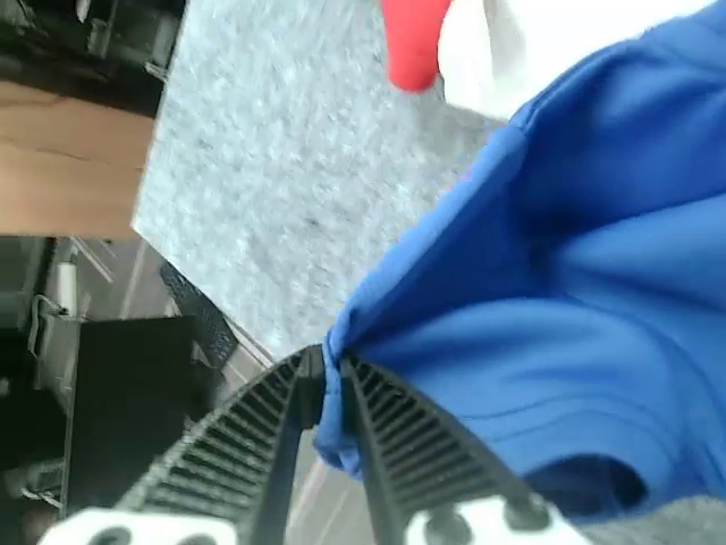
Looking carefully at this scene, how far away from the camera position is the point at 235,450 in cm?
9.2

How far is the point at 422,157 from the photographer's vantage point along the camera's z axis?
0.216 metres

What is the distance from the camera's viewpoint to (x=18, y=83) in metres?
1.081

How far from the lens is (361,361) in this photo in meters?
0.126

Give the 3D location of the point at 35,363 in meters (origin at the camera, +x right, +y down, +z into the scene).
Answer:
(-1.425, 0.397, 2.249)

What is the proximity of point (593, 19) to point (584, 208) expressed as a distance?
0.196 feet

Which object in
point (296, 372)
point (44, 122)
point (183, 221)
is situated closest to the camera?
point (296, 372)

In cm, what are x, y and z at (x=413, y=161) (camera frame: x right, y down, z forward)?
(2.3, -4.8, 21.9)

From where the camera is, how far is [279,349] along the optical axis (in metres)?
0.270

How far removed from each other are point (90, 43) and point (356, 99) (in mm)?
1267

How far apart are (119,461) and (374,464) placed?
1.418 meters

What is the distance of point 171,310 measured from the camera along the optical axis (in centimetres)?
156.6

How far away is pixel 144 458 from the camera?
1360 millimetres

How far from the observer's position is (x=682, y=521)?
0.525 ft

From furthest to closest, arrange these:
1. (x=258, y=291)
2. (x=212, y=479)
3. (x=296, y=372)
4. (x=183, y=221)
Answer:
(x=183, y=221)
(x=258, y=291)
(x=296, y=372)
(x=212, y=479)

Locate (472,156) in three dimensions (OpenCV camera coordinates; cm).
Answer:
(4.4, -4.6, 20.2)

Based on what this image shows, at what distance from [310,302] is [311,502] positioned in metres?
1.062

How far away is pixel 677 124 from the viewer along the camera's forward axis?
138 mm

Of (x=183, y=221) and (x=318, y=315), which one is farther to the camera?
(x=183, y=221)

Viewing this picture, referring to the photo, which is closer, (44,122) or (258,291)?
(258,291)

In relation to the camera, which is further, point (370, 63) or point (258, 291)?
point (258, 291)

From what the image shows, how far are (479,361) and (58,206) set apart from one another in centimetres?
133.2

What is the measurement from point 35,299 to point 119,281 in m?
0.714
